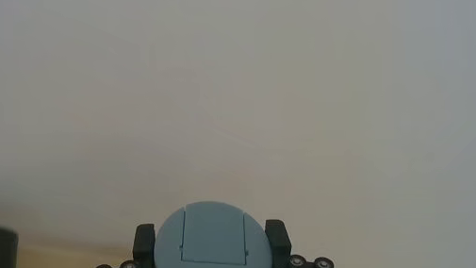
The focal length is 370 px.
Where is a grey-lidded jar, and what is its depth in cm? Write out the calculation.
Pixel: (213, 256)
Edges: (155, 260), (270, 253)
Span in pixels = √((270 - 155)² + (260 - 253)²) = 115 px
Real span ≈ 4.7 cm
Distance = focal length × real span / span in pixels = 370 × 4.7 / 115 = 15.1 cm
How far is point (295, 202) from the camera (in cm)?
23.0
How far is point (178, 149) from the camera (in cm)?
20.7
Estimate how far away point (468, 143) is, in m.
0.209
